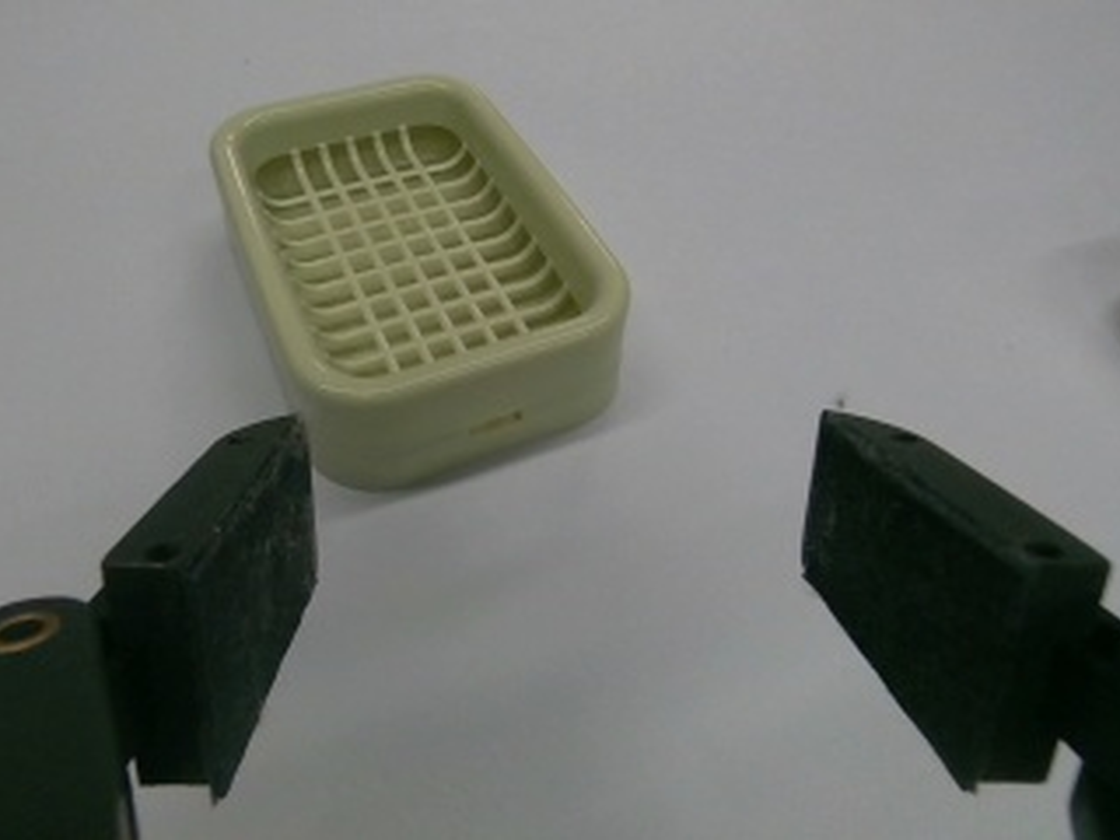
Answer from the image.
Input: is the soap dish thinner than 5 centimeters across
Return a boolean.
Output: false
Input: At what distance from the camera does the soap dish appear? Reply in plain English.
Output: About 20.8 centimeters.
